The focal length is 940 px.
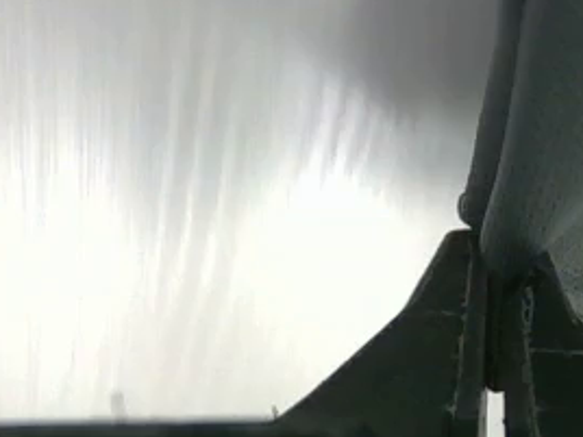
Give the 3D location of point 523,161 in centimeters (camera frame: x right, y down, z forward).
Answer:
(3.5, -0.8, 13.8)

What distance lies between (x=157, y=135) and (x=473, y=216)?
0.049 m

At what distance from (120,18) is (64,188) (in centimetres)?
3.1

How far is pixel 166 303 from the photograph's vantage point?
6.63 inches

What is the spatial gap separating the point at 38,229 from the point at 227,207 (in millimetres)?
27

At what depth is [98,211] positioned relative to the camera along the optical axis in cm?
14.9

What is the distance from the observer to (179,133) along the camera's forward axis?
0.457 ft

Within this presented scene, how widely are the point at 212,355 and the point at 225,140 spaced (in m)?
0.055

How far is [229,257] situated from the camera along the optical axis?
0.163 metres

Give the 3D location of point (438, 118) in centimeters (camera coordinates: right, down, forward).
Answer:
(2.3, -1.6, 14.6)

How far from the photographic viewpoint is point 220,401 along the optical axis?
0.196 m

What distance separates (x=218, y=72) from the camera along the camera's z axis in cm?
13.2

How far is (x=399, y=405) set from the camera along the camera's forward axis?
0.083 meters

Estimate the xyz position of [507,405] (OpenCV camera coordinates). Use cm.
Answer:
(1.9, 1.7, 8.4)

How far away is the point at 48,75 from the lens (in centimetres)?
12.8

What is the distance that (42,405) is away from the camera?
0.606 feet
